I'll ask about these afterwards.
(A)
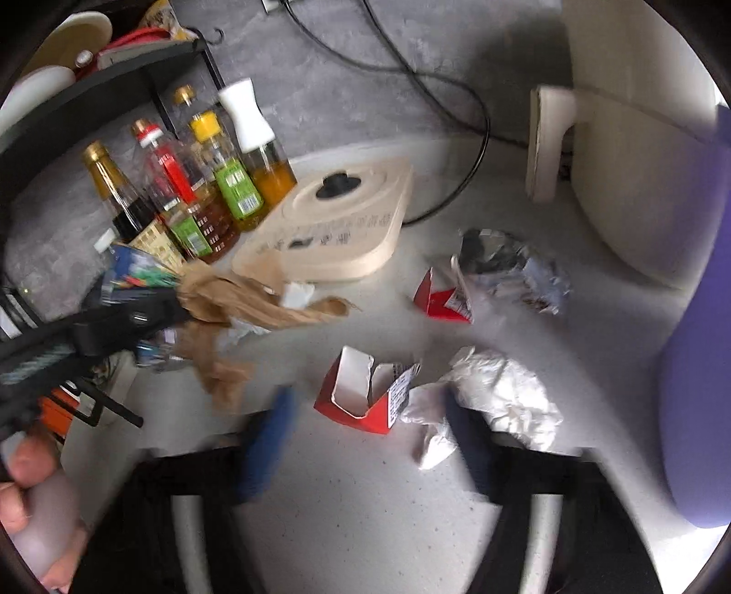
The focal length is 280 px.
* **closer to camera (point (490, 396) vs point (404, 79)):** point (490, 396)
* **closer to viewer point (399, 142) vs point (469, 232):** point (469, 232)
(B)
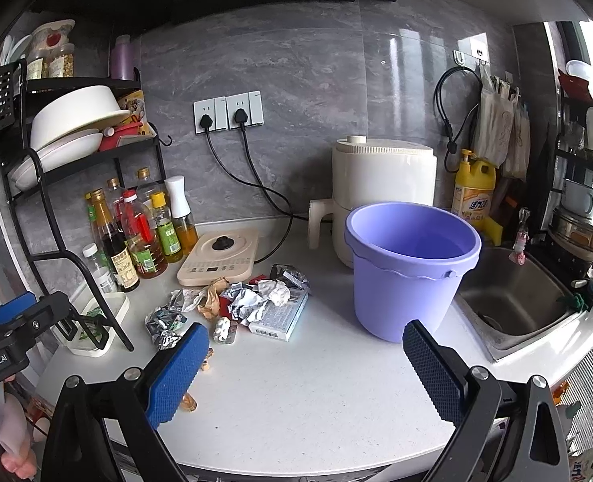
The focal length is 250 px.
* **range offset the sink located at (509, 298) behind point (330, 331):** 15.3 centimetres
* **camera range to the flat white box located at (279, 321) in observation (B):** 36.6 centimetres
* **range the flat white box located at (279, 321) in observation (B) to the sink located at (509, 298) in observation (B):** 68.9 centimetres
